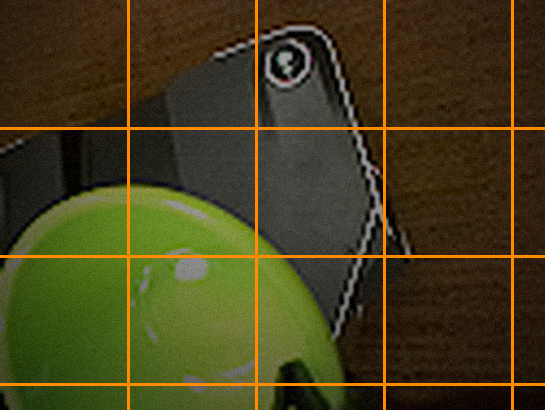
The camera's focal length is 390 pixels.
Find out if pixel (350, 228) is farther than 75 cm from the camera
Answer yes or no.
no

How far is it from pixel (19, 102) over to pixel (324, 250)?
around 91.6 cm

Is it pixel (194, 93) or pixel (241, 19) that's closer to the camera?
pixel (194, 93)

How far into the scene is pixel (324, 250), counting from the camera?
around 43.0 cm

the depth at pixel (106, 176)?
around 59.3 cm

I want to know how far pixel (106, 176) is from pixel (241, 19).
around 42.1 cm

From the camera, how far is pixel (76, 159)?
around 60.6 cm

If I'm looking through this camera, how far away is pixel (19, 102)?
around 95.5 cm

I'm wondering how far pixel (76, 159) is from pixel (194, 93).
around 23.9 cm

